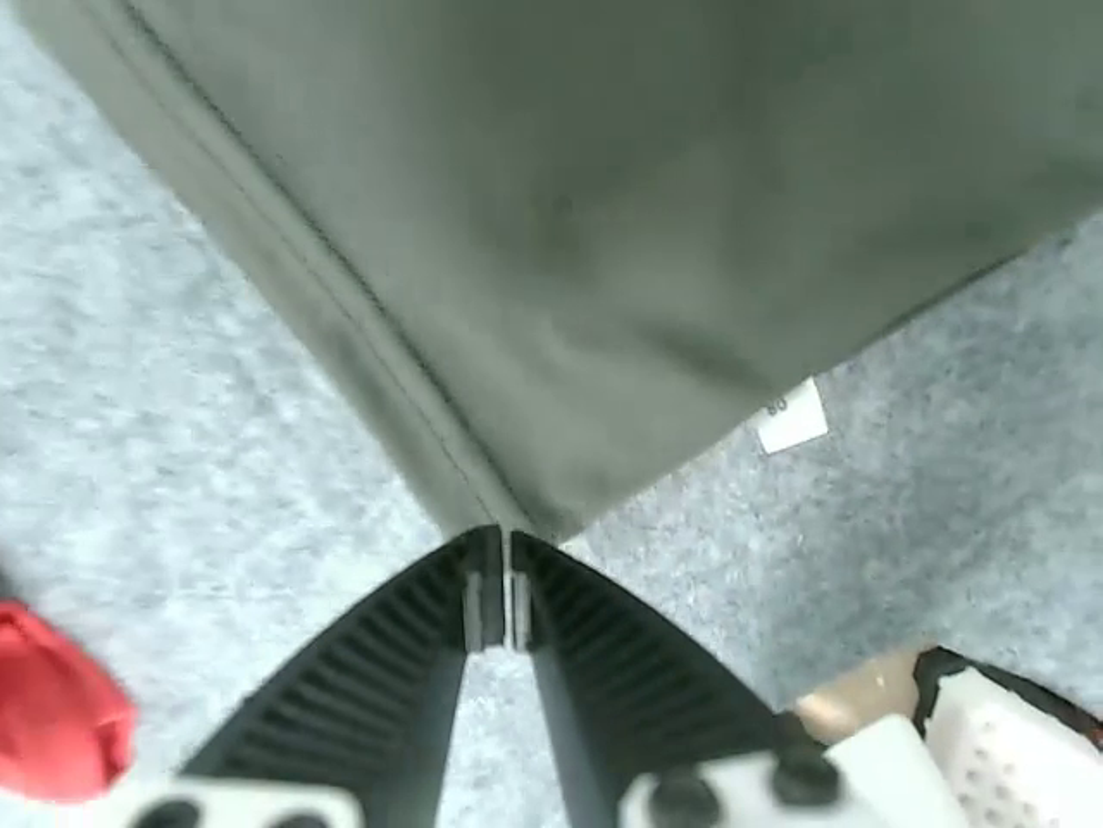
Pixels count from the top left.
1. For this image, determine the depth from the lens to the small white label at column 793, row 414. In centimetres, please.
roughly 19 centimetres
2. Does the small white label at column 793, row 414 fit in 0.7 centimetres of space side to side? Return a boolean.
false
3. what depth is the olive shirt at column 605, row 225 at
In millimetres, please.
roughly 161 millimetres
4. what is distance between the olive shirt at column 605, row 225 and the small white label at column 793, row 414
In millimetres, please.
roughly 69 millimetres
